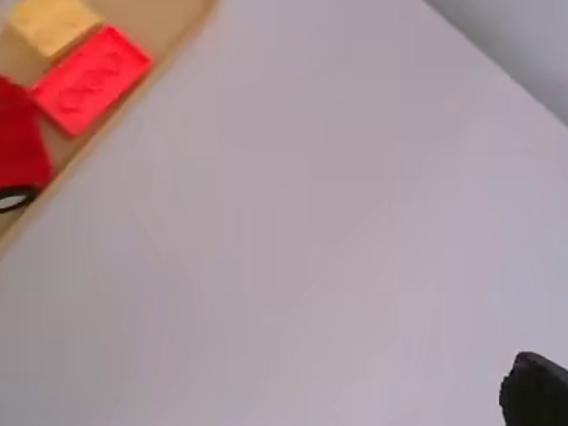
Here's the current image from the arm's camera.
How much further from the camera does the point at (291,290) appear to be than the point at (21,364)? Use centimetres. Tell me briefly. 7.0 cm behind.
How much further from the camera does the point at (305,231) appear to be than the point at (10,409)? Use centimetres. Tell me briefly. 9.2 cm behind.
How much further from the camera does the point at (248,59) appear to be than the point at (110,357)? Use centimetres. Tell me briefly. 8.3 cm behind.
At what distance from the camera does the point at (169,103) appear? Use centimetres. Tell me briefly. Looks like 30.4 cm.
Could you tell me how far apart the point at (291,290) and the point at (21,364) really are? Use centimetres. Tell me briefly. I'd say 14.1 cm.
